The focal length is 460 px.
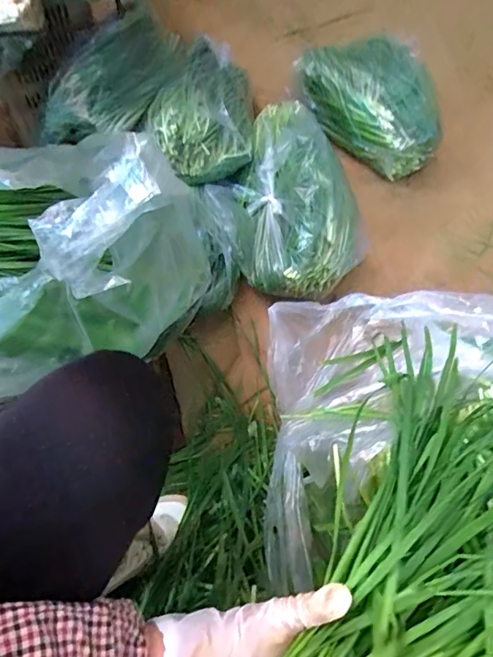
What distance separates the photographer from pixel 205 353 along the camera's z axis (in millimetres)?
893

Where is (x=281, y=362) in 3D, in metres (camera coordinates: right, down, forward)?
(0.052, 0.051, 0.690)

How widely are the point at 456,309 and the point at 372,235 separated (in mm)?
484

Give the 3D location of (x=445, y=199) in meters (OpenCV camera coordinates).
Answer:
(0.475, -0.308, 1.101)

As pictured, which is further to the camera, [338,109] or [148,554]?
[338,109]

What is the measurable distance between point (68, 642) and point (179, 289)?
28.8 centimetres

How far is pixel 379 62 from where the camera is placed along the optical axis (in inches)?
41.12

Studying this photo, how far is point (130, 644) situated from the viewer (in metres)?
0.31

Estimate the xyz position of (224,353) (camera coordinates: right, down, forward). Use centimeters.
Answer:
(-4.3, 4.8, 89.7)

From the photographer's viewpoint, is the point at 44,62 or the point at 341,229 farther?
the point at 44,62

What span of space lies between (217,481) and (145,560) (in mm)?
166

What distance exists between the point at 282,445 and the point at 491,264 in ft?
2.26

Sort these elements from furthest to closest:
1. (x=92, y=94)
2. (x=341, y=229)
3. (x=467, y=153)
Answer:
(x=467, y=153), (x=92, y=94), (x=341, y=229)

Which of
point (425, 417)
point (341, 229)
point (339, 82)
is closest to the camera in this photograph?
point (425, 417)

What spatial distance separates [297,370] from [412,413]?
0.24m

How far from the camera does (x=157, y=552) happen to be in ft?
2.09

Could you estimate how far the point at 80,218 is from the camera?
0.27m

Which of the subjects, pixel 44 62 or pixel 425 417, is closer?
pixel 425 417

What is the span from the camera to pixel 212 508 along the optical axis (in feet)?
2.32

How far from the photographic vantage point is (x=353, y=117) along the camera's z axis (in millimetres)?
1050

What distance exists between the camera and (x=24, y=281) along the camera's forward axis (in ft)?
1.27

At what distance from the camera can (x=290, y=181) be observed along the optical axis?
865mm

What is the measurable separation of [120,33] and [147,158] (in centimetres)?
97.9
